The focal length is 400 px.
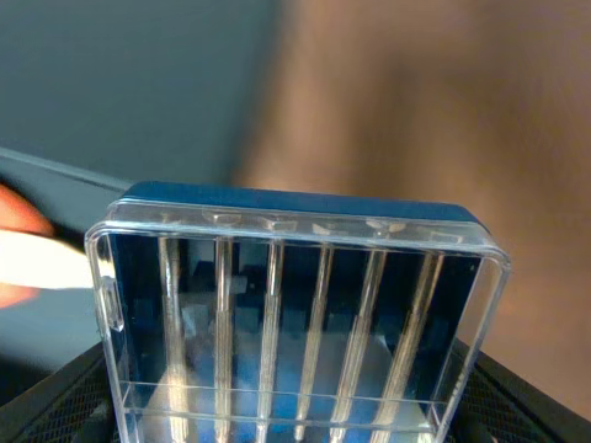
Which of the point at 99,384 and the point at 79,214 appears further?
the point at 79,214

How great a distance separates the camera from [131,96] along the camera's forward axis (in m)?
0.286

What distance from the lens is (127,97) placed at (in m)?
0.286

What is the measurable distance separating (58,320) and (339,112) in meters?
0.255

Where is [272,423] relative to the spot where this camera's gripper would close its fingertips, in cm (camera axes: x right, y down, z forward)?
(0.0, 0.6, -1.4)

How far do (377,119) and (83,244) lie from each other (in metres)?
0.233

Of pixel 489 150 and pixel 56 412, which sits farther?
pixel 489 150

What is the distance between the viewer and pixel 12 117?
28.3 cm

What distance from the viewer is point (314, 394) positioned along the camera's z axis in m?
0.077

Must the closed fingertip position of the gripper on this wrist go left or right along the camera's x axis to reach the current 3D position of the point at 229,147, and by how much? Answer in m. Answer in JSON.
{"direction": "left", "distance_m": 0.044}

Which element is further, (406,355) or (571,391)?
(571,391)

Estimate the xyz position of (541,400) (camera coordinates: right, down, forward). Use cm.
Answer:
(3.9, 2.8, 6.4)

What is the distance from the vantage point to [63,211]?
0.933 feet

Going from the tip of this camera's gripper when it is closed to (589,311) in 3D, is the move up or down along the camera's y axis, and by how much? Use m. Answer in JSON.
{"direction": "down", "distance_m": 0.031}

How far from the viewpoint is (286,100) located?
11.41 inches

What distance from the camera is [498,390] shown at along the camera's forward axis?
0.220 ft

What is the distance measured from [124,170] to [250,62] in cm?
12.1

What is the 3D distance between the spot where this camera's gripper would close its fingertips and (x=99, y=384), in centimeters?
3.9

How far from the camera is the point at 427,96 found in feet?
0.961

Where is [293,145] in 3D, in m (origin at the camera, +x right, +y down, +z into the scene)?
(-0.002, -0.055, 0.290)

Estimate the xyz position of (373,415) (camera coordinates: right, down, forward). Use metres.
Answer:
(0.015, 0.038, 0.080)

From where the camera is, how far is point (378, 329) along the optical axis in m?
0.071

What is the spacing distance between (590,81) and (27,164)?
1.362ft

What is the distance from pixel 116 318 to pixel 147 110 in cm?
25.2

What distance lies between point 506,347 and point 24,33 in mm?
423
